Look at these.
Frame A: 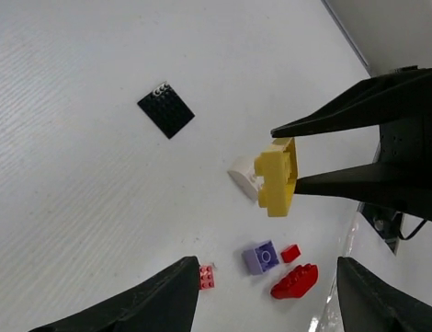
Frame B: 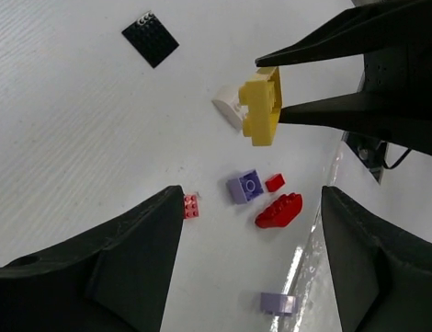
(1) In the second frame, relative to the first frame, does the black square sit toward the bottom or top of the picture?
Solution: top
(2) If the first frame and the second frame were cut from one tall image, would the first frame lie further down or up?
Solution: up
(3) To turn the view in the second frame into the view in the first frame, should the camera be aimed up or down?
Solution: up
